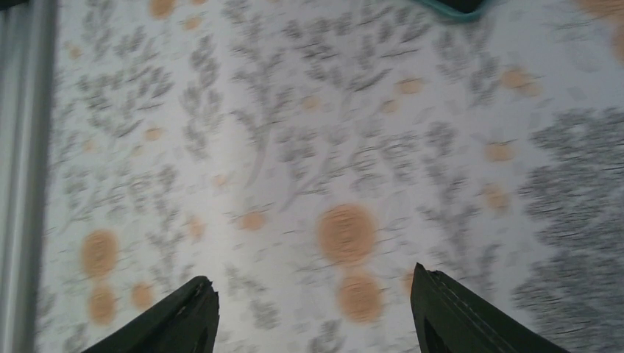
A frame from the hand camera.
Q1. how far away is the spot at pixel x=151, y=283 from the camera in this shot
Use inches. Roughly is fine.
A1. 9 inches

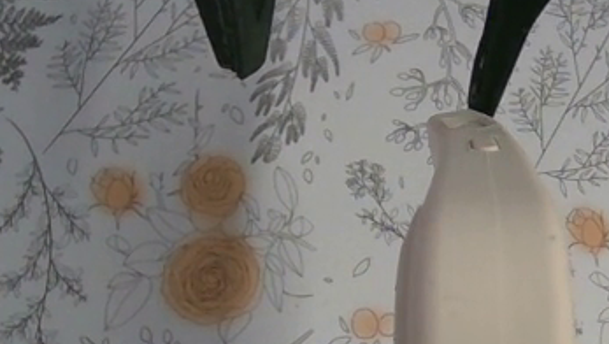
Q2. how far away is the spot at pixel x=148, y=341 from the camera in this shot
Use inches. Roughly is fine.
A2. 12 inches

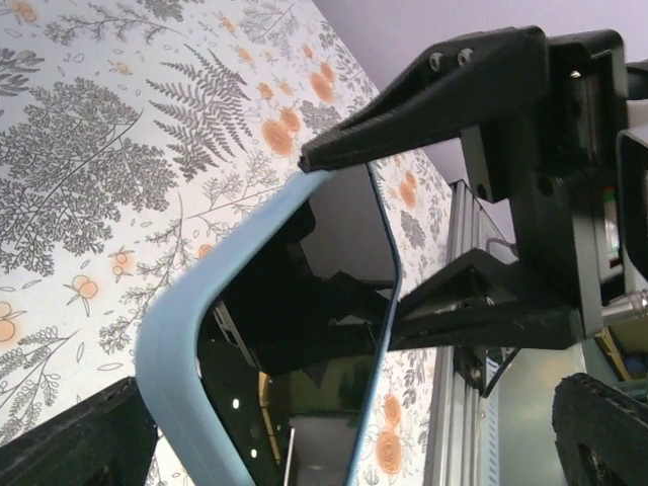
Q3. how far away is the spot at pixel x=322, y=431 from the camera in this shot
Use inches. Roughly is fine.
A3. 4 inches

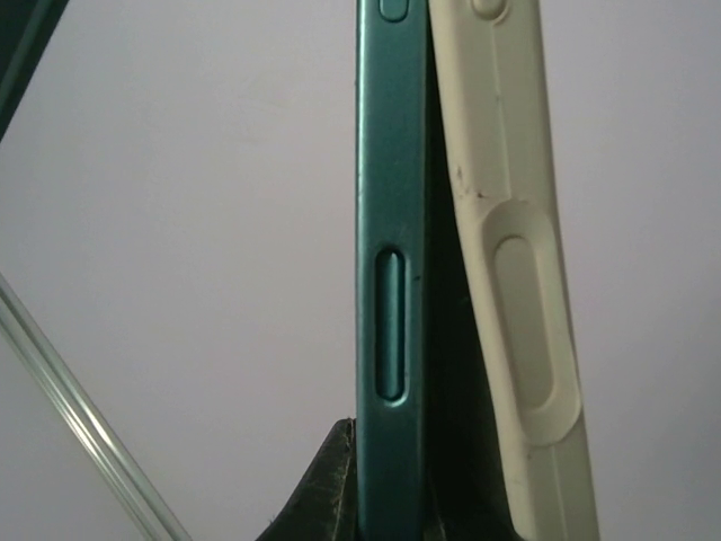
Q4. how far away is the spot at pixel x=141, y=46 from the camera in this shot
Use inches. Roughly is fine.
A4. 21 inches

